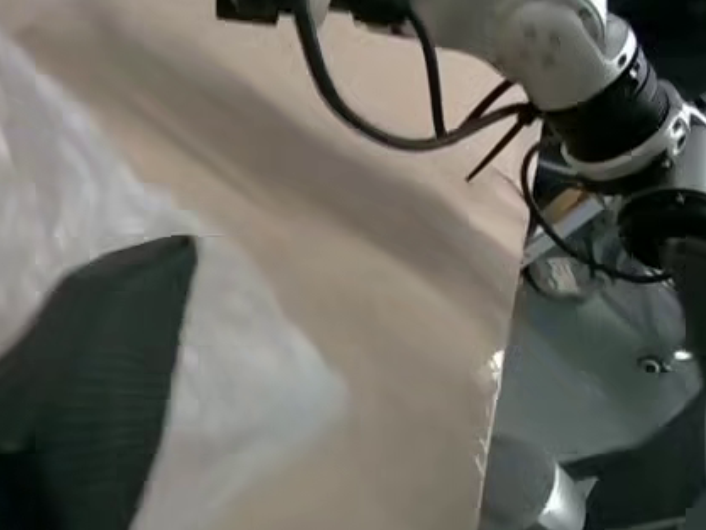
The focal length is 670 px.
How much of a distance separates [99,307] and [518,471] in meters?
0.493

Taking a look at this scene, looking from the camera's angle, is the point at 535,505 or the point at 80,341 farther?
the point at 535,505

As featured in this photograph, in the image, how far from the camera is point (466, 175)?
0.442 meters

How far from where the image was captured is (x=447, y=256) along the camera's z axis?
38.8 cm

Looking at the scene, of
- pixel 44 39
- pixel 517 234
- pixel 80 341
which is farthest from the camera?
pixel 517 234

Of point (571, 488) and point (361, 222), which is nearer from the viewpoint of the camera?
point (361, 222)

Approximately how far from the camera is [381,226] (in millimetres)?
368

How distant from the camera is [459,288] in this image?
380 mm

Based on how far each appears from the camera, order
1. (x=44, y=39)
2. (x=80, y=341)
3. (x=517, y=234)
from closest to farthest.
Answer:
(x=80, y=341), (x=44, y=39), (x=517, y=234)

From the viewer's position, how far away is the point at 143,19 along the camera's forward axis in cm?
34.4

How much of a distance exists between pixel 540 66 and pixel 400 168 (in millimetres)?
123

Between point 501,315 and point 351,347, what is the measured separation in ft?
0.380

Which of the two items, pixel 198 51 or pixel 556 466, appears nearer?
pixel 198 51

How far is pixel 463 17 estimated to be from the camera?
29.9 centimetres

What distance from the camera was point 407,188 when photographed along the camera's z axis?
398mm

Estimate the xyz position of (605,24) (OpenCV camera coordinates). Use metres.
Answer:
(0.113, -0.108, 0.289)

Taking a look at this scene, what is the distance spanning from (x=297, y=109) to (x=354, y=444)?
19.0 cm

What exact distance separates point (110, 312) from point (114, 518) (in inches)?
0.92

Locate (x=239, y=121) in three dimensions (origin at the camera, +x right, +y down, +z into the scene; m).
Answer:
(-0.059, -0.076, 0.347)

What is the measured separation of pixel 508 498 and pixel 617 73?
0.327m

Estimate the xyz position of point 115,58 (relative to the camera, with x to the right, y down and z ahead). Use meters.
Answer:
(-0.116, -0.101, 0.320)

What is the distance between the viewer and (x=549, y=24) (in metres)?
0.285

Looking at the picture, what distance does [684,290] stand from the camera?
0.101 meters
